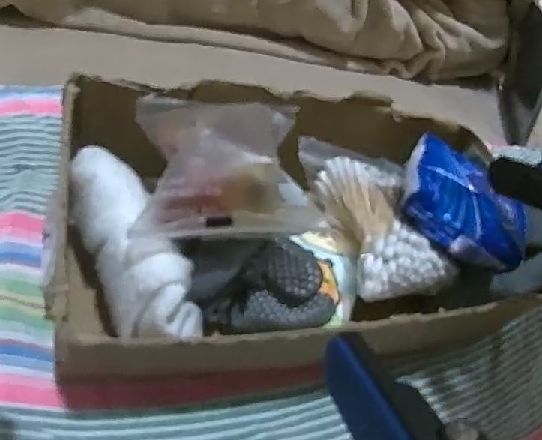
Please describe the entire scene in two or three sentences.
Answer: An open cardboard box rests on a striped, multicoloured cloth and holds a rolled white cloth, a clear plastic bag, a dark textured item, a bundle of cotton swabs and a blue plastic-wrapped pack. Bunched beige fabric lies behind the box. Dark parts of the gripper are visible at the right and lower edges of the view.
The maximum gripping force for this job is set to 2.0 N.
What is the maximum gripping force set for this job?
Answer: 2.0 N
Give an estimate of the distance between the surface at column 434, row 64 and the open cardboard box seen at column 197, row 357. Use centimetres.
Answer: About 51.1 centimetres.
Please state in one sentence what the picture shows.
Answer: The picture shows an open cardboard box of assorted small household items placed on a striped cloth.
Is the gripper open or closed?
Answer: It appears open.
